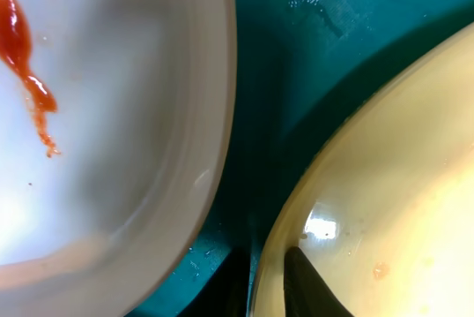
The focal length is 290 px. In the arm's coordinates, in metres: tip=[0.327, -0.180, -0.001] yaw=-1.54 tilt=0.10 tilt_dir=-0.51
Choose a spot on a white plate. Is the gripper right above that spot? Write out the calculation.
White plate: at (90, 231)
Spot straight below the gripper: (264, 260)
Error right in the image ≈ -0.053 m
Error up in the image ≈ 0.014 m
Image right, in the arm's axes = (cos(yaw), sin(yaw)) = (cos(-1.54), sin(-1.54)) = (0.031, -1.000)
Image up, in the arm's axes = (-sin(yaw), cos(yaw)) = (1.000, 0.031)
Move = error right × image right + error up × image up = -0.053 × (0.031, -1.000) + 0.014 × (1.000, 0.031) = (0.012, 0.053) m
Goal = tip + move = (0.327, -0.180) + (0.012, 0.053) = (0.339, -0.127) m
Length of the move = √(0.012² + 0.053²) = 0.054 m
Lined up (within 0.02 m)? 0.054 ≥ 0.02, so no
